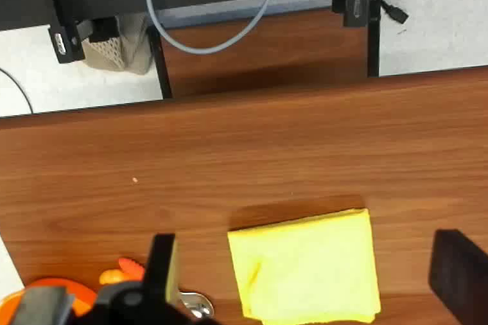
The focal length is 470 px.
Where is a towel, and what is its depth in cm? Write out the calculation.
Position in the image: (305, 257)
Edge pixels: (237, 286), (374, 263)
Size in the image = sqrt((374 - 237)^2 + (286 - 263)^2) = 139 px
True size ≈ 15.8 cm
Distance = focal length * true size / size in the image = 470 * 15.8 / 139 = 53.4 cm
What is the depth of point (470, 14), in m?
1.047
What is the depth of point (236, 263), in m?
0.541
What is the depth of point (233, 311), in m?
0.600
